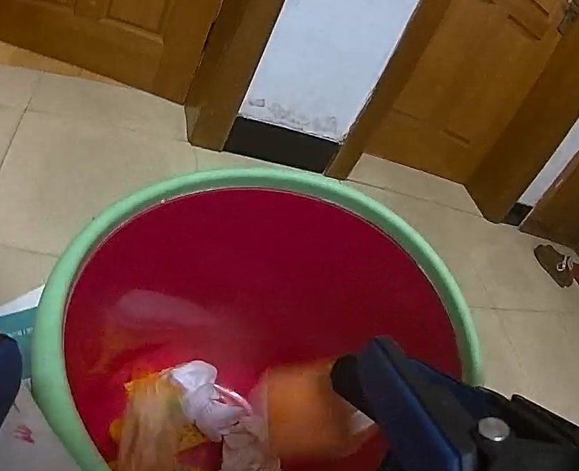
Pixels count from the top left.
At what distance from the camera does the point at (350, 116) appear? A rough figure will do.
1312 millimeters.
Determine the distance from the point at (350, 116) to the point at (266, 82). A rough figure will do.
295 millimeters.
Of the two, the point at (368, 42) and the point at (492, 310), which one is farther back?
The point at (492, 310).
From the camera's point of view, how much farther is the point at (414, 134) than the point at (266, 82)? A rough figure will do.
530 millimeters.
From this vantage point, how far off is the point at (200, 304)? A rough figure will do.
348 millimeters.
